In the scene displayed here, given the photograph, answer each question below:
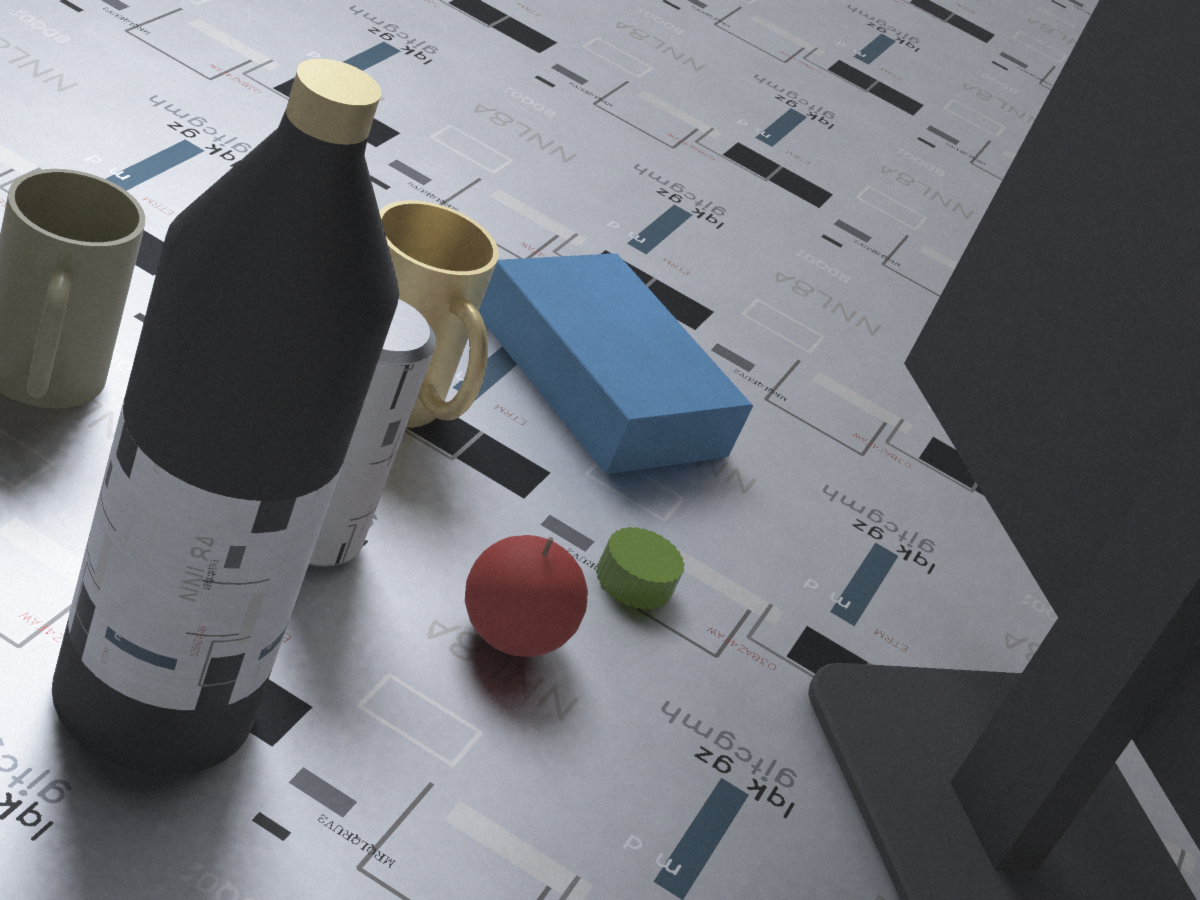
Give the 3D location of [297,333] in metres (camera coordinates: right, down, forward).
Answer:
(-0.107, -0.041, 0.688)

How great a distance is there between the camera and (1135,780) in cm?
104.4

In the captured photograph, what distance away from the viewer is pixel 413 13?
1476 millimetres

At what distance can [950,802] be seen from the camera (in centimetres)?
96.3

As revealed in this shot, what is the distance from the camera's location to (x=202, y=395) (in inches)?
27.78

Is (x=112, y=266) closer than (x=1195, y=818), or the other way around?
(x=1195, y=818)

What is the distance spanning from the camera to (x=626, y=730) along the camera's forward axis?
938 mm

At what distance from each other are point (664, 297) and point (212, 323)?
0.61 meters

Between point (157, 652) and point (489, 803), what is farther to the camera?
point (489, 803)

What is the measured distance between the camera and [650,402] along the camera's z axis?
1.09m

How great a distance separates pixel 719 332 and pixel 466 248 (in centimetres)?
25.2

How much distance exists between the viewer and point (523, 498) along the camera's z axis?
105.3cm

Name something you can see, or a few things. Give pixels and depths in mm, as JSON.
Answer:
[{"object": "box", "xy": [613, 362], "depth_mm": 1113}, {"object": "bottle", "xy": [230, 438], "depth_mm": 714}]

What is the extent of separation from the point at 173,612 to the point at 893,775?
383mm

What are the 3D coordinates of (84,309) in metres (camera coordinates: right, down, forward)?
(-0.250, -0.068, 0.946)

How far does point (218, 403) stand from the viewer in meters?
0.70

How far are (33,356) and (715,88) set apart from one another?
0.78 metres

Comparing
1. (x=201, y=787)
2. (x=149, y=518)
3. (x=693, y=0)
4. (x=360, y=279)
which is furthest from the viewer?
(x=693, y=0)
